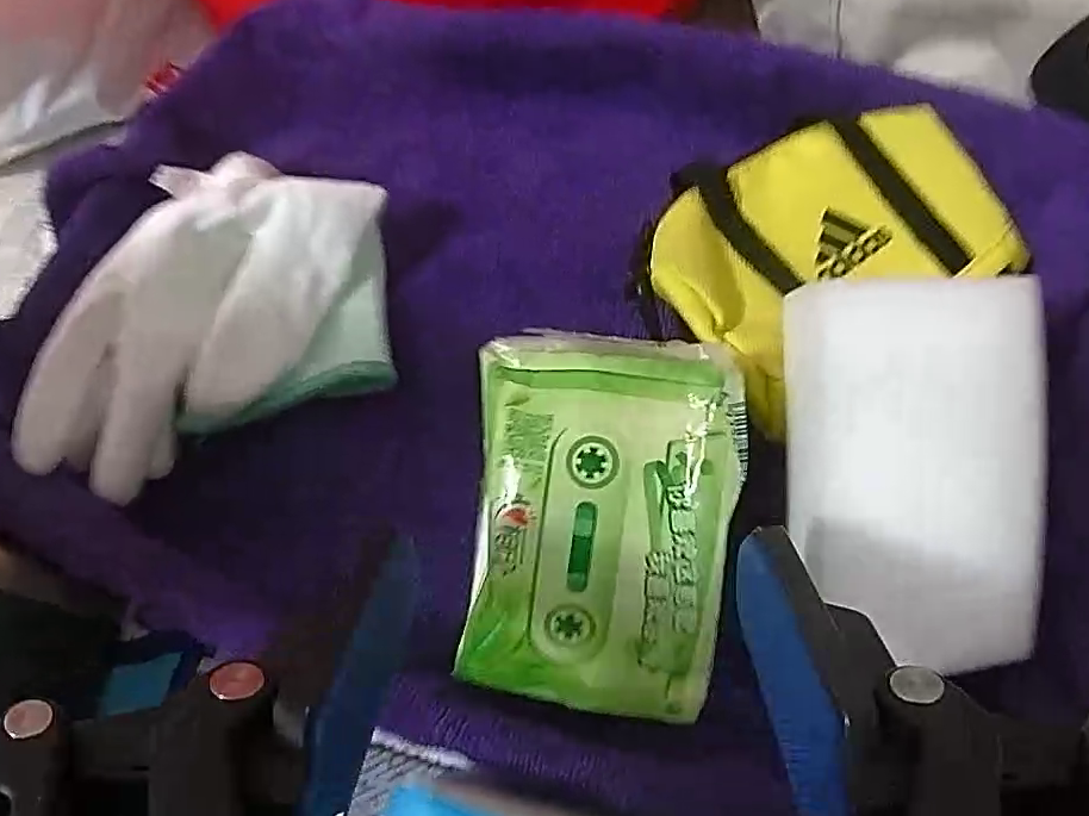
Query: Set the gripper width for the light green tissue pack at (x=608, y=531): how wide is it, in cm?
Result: Roughly 4.8 cm.
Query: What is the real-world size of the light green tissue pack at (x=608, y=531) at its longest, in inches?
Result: 3.0 in, roughly.
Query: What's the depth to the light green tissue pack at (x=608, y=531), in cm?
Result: The camera is 13.7 cm from the light green tissue pack at (x=608, y=531).
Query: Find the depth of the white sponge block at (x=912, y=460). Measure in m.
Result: I'd estimate 0.126 m.
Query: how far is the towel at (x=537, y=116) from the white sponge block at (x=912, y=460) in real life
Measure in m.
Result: About 0.172 m.
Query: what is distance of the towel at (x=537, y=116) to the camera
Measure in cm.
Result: Close to 24.2 cm.
